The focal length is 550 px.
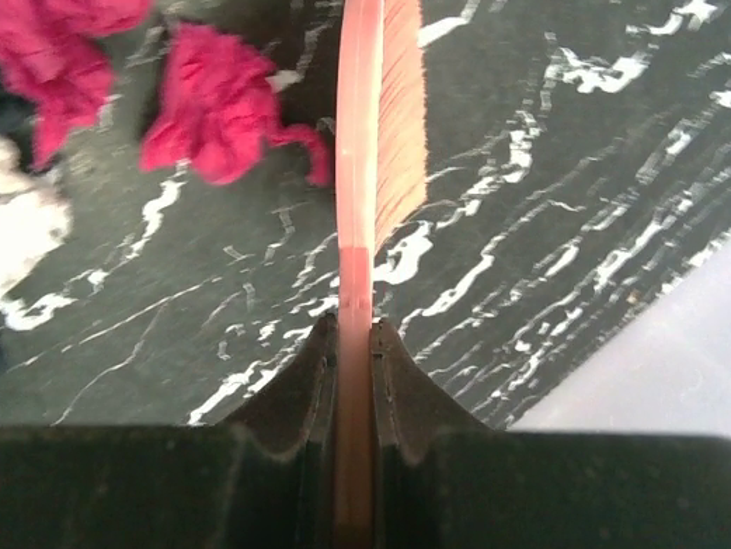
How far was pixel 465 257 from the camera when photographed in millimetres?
315

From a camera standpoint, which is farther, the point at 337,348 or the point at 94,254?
the point at 94,254

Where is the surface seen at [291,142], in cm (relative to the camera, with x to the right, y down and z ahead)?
(-3.0, -5.3, 21.9)

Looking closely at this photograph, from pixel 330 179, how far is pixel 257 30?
7.1 cm

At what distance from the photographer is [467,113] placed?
25.1 cm

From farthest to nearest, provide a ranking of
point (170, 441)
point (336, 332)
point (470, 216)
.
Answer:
point (470, 216) > point (336, 332) > point (170, 441)

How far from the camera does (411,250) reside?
291 mm

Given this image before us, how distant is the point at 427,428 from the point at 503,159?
22.6 centimetres

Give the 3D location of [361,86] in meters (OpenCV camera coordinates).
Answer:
(-0.001, -0.045, 0.130)

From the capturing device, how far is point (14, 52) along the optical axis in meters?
0.140

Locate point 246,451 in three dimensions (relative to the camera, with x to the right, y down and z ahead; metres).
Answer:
(-0.007, 0.011, 0.033)

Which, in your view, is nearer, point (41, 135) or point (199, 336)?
point (41, 135)

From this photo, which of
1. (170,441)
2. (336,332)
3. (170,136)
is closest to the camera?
(170,441)

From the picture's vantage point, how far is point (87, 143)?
185mm

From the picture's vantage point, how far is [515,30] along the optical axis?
0.770ft

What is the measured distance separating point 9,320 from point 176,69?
121 millimetres

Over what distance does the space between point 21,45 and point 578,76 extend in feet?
0.778

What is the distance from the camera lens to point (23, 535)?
0.030 meters

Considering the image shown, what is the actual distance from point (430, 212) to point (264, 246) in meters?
0.087

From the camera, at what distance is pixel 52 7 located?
0.456ft

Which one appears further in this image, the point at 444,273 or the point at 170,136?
the point at 444,273

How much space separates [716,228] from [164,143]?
16.86 inches

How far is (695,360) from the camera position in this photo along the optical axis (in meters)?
0.454
